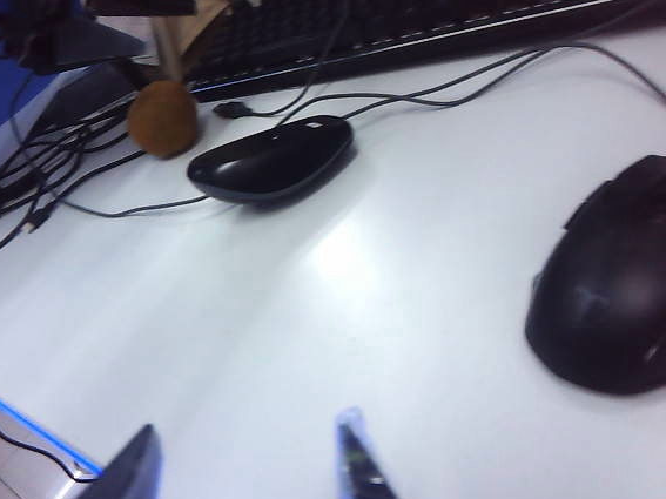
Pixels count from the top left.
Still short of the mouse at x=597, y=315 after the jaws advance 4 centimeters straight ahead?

Yes

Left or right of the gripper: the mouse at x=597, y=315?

Right

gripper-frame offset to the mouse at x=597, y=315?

Right 11.2 centimeters, down 4.4 centimeters and forward 8.3 centimeters

